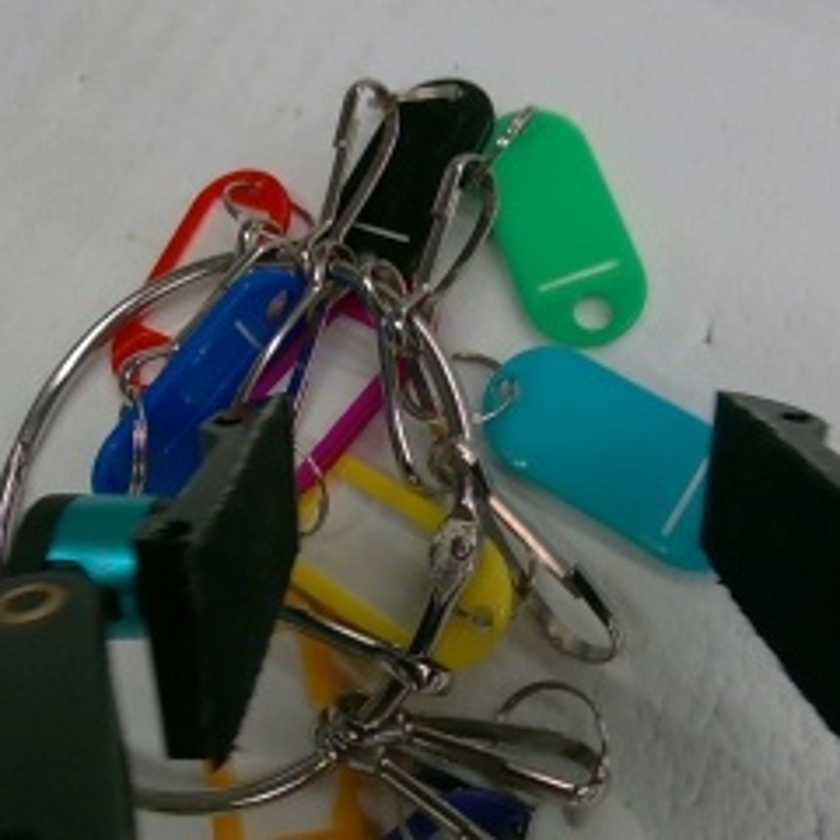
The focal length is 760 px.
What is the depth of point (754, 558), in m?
0.083
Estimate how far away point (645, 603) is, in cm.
11.6
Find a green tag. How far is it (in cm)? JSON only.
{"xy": [561, 225], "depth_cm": 13.1}
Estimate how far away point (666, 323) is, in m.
0.130
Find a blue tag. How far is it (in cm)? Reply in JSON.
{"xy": [586, 432], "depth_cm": 11.8}
